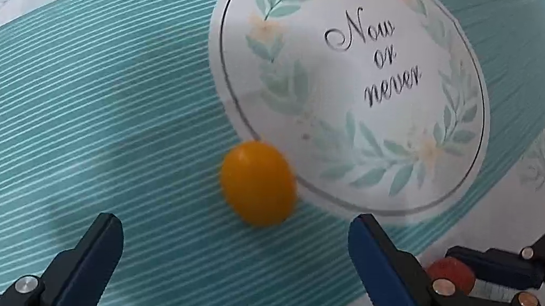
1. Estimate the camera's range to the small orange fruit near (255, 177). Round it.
13 centimeters
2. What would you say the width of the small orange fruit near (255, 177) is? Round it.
3 centimeters
